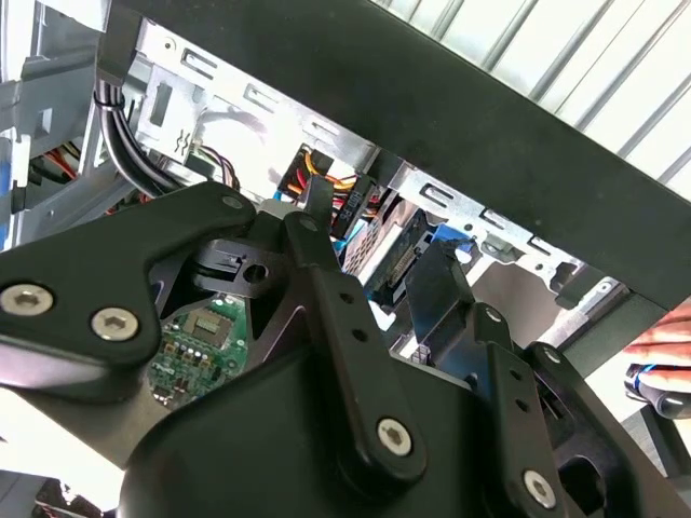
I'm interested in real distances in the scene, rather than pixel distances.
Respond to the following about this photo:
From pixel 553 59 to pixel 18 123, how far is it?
29.4 centimetres

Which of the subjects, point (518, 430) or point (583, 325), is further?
point (583, 325)

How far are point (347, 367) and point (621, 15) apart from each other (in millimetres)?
307

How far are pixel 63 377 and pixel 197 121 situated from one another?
0.227 metres

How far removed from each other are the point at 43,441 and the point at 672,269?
0.190m

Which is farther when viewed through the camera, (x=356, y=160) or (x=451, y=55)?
(x=356, y=160)

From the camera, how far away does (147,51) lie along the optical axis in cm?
13.6

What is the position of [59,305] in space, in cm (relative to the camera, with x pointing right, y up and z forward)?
(-4.2, -0.7, 6.3)

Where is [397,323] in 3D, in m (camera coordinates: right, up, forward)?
(0.026, -0.032, 0.204)

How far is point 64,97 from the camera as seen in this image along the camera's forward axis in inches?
10.10

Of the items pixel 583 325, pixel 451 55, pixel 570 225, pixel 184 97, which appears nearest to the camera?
pixel 451 55

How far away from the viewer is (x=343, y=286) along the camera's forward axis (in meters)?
0.090

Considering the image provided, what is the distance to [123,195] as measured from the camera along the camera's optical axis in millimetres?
280

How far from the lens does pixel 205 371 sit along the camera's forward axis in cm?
43.5

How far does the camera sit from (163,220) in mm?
89

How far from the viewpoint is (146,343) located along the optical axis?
2.55 inches

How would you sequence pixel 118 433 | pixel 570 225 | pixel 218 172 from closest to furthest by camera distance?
pixel 118 433 → pixel 570 225 → pixel 218 172

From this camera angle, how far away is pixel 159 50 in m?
0.135

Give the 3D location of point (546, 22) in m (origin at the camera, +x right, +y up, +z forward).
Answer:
(0.127, 0.147, 0.265)

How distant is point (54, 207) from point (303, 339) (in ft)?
0.619

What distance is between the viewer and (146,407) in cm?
6.8

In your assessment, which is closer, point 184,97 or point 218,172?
point 184,97

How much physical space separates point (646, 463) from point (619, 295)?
0.300 ft
